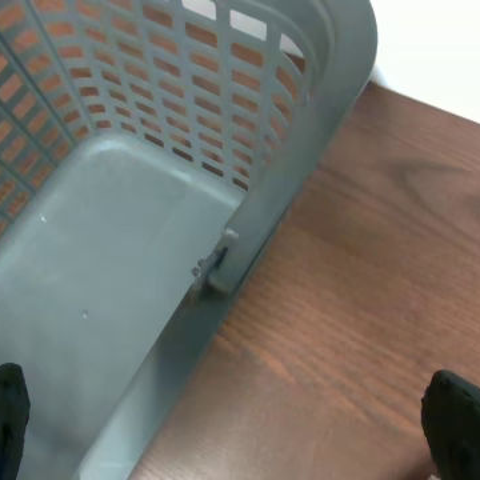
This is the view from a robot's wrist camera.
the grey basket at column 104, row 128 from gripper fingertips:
41.2 cm
